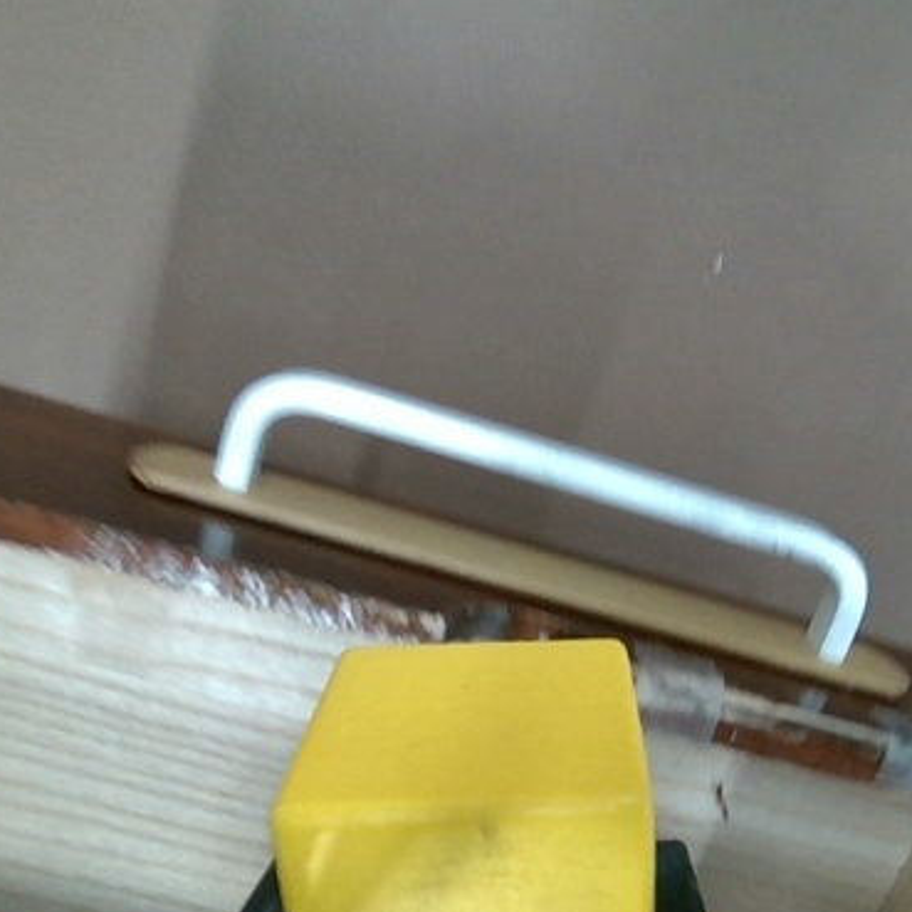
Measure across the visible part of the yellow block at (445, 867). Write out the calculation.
Actual size: about 4.8 cm
Opposite edges: (281, 870), (656, 864)
Size in the image = sqrt((656 - 281)^2 + (870 - 864)^2) = 375 px
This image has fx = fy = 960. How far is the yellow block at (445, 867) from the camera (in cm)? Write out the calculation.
Depth = focal length * actual size / size in the image = 960 * 4.8 / 375 = 12.3 cm
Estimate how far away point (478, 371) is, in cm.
36.6
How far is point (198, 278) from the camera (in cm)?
35.0
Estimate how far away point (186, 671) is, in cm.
27.8
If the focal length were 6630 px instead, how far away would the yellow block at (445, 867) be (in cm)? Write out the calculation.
Depth = focal length * actual size / size in the image = 6630 * 4.8 / 375 = 84.9 cm
